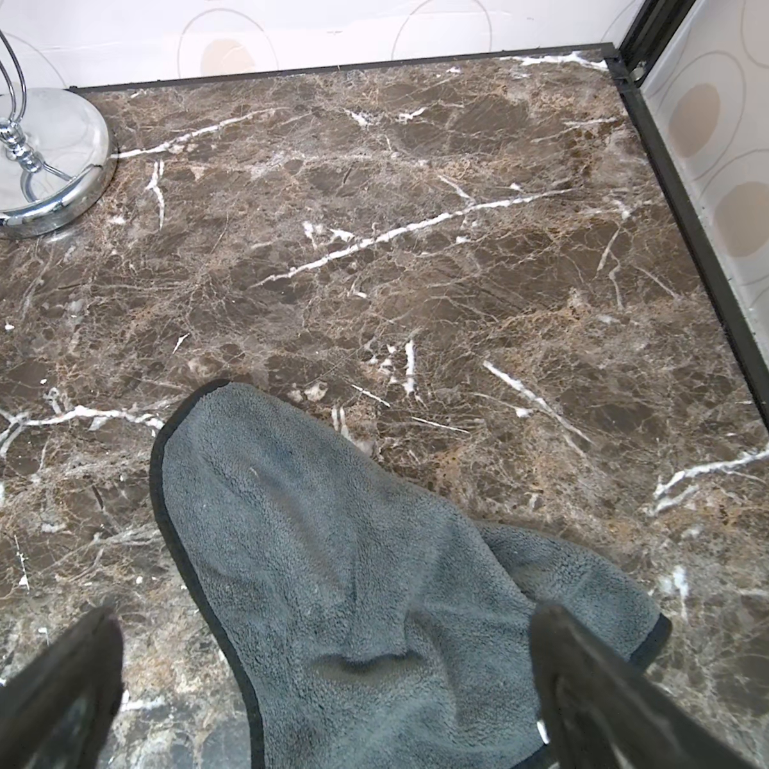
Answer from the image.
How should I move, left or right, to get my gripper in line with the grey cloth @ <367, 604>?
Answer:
right
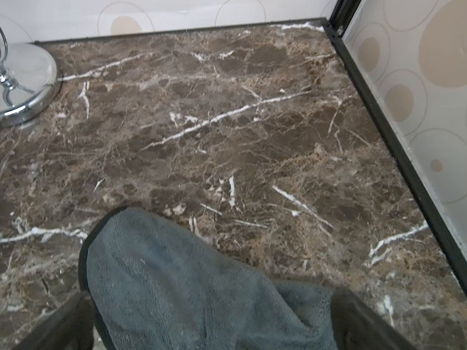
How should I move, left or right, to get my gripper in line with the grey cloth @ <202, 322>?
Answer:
left
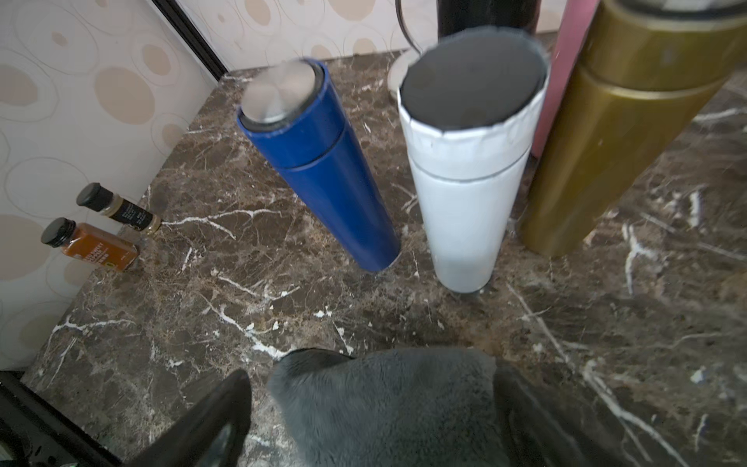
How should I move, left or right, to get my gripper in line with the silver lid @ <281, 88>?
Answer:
left
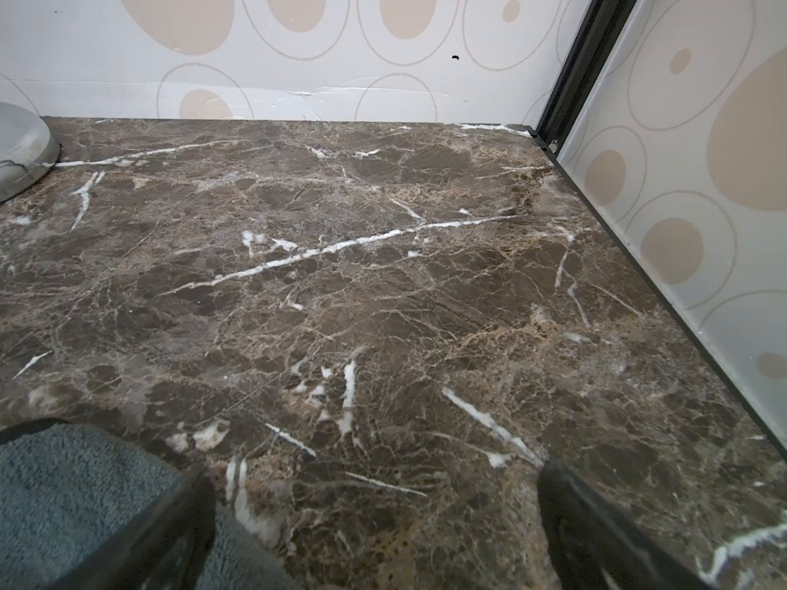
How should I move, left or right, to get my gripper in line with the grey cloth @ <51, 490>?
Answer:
left
